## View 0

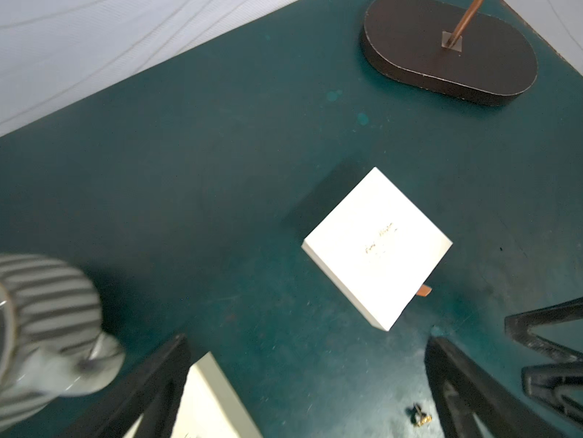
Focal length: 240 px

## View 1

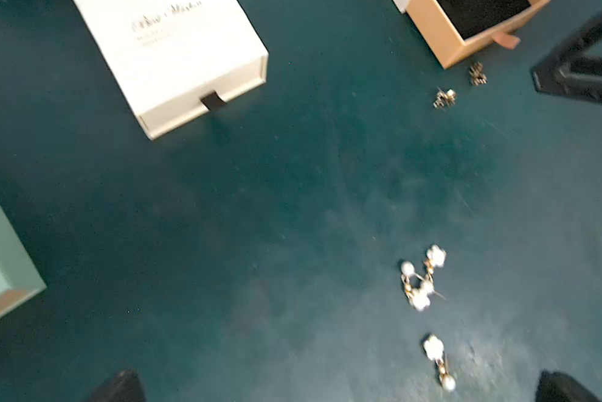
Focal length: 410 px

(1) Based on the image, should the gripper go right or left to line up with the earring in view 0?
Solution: Right.
